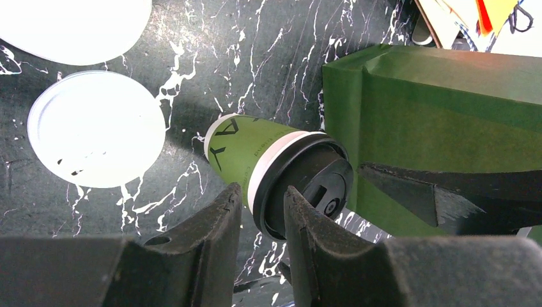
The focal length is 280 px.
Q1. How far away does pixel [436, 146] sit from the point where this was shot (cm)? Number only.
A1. 25.2

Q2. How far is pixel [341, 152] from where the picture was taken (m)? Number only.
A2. 0.205

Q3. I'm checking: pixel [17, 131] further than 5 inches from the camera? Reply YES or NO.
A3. YES

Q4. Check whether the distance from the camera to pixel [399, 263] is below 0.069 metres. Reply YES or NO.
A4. YES

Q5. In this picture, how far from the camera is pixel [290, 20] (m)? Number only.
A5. 0.279

